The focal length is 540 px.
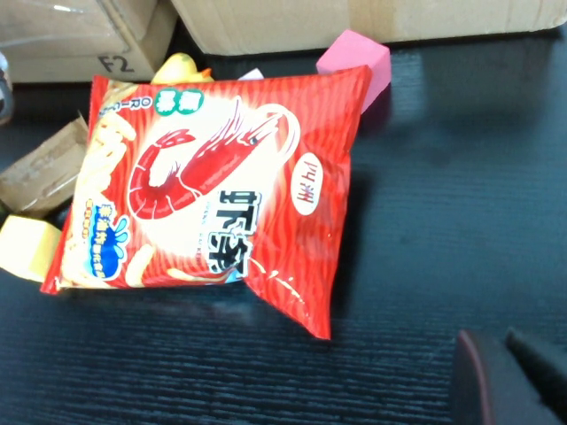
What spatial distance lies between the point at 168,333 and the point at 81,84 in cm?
25.2

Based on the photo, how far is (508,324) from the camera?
306mm

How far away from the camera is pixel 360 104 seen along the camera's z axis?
321 millimetres

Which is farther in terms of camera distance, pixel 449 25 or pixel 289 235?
pixel 449 25

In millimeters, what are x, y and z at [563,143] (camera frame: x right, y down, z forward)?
(179, -51, 345)

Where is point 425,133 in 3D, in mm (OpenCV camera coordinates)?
(99, -63, 373)

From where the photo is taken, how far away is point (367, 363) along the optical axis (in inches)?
12.41

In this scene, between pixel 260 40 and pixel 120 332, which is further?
pixel 260 40

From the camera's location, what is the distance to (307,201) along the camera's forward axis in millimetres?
299

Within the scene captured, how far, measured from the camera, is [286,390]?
1.050ft

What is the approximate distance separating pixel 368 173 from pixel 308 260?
0.334ft

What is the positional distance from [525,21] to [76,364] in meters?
0.39

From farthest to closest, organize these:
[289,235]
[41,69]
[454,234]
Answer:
[41,69] → [454,234] → [289,235]

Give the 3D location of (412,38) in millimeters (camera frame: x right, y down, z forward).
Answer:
(98, -140, 406)

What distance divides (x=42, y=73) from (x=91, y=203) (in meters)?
0.18

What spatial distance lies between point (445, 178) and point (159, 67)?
24.7 centimetres

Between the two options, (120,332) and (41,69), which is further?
(41,69)

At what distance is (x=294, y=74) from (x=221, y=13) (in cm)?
7.1

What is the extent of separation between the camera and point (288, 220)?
295 mm

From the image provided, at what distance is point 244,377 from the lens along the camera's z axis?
0.33 metres

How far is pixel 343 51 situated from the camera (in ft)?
1.24

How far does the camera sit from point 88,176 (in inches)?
13.88

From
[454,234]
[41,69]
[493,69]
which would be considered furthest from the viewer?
[41,69]
